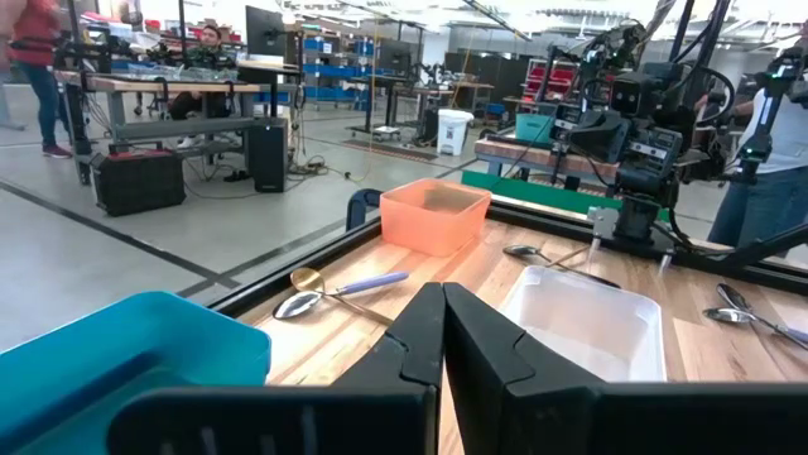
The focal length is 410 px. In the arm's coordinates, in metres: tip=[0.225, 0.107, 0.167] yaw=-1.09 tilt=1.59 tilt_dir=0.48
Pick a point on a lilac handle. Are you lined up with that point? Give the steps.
Lilac handle: at (394, 277)
Going straight down, the gripper lands: below the image
Error right in the image: about -0.009 m
Error up in the image: about 0.353 m
Image right, in the arm's axes = (cos(yaw), sin(yaw)) = (cos(-1.09), sin(-1.09)) = (0.462, -0.887)
Image up, in the arm's axes = (-sin(yaw), cos(yaw)) = (0.887, 0.462)
Move = error right * image right + error up * image up = -0.009 * (0.462, -0.887) + 0.353 * (0.887, 0.462) = (0.309, 0.171) m
New position = tip + move = (0.225, 0.107) + (0.309, 0.171) = (0.534, 0.278) m
Distance to move = sqrt(0.309^2 + 0.171^2) = 0.353 m
Lined up (within 0.02 m)? 0.353 >= 0.02, so no
